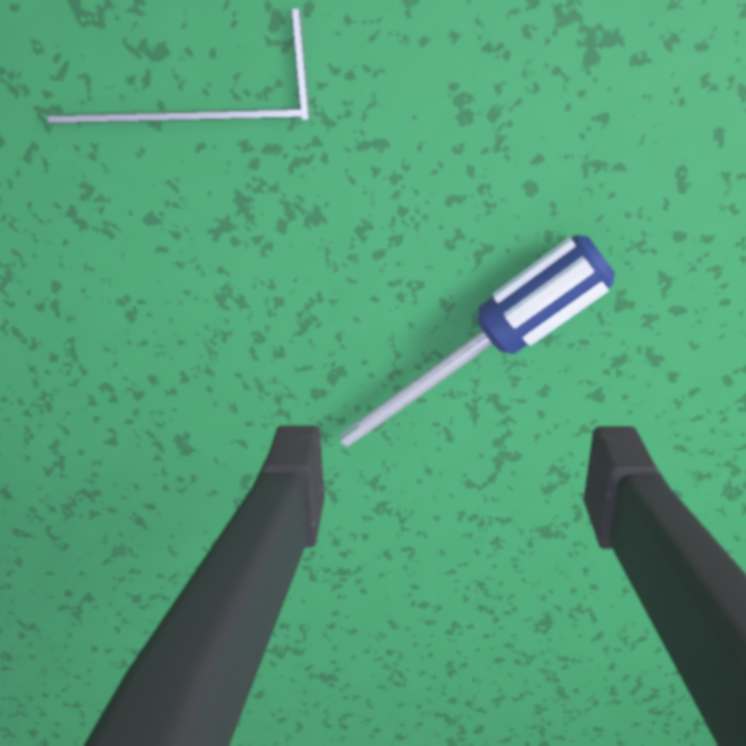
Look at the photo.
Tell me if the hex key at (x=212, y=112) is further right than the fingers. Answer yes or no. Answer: no
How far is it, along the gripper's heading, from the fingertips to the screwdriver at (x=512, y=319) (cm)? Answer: about 7.0 cm
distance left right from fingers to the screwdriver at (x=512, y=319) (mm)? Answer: right by 22 mm
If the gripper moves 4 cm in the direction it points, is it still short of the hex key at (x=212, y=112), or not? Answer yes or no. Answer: yes
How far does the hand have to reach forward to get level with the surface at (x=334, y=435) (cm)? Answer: about 9.4 cm
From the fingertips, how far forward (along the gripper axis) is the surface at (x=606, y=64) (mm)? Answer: about 92 mm
